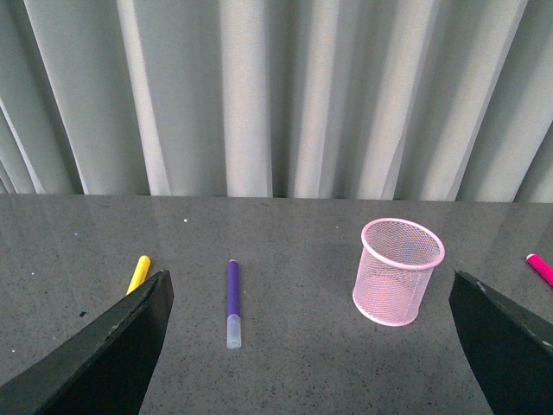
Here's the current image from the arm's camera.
**How far in front of the tool tip does the yellow marker located at (143,265) sit along the gripper's axis, ignoring sideways offset? Give it in mm. Roughly is fine. Just the number.**
287

**What lateral correction lines the TCP up with the purple pen located at (233,284)? Give it in mm. Roughly is fine. Just the number. Count right as positive.**
-63

**Along the approach direction, how far is the purple pen located at (233,284) past the fingertips? Give it in mm. Roughly is fine. Just the number.**
258

